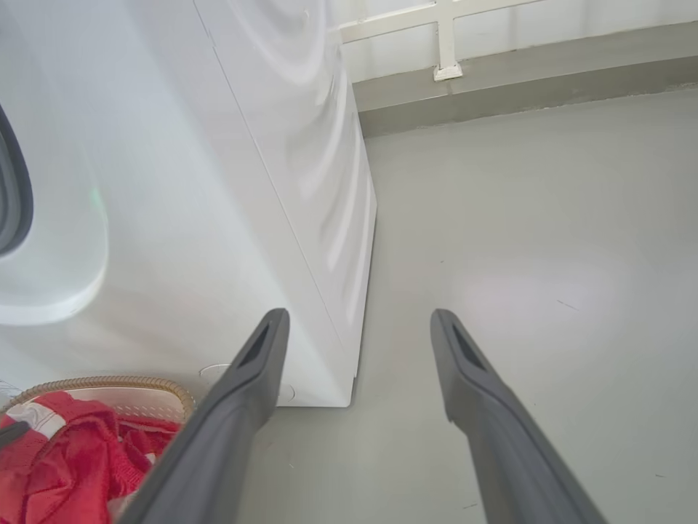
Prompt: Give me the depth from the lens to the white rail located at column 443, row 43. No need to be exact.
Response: 0.85 m

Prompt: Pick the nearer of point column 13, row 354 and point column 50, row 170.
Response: point column 50, row 170

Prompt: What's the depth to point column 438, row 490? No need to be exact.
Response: 0.36 m

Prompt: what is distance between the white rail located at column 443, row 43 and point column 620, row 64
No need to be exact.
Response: 0.39 m

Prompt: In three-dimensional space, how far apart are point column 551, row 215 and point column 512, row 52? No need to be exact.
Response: 0.59 m

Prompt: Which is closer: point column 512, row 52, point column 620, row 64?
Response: point column 620, row 64

